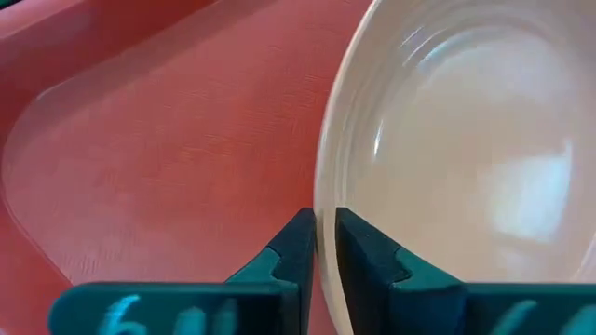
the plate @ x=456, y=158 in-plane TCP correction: 2.8 inches to the right and 0.3 inches up.
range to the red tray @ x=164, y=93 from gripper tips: 3.8 inches.
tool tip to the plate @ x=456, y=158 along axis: 2.2 inches.
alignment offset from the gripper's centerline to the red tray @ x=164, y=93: 2.9 inches to the left and 1.6 inches up.
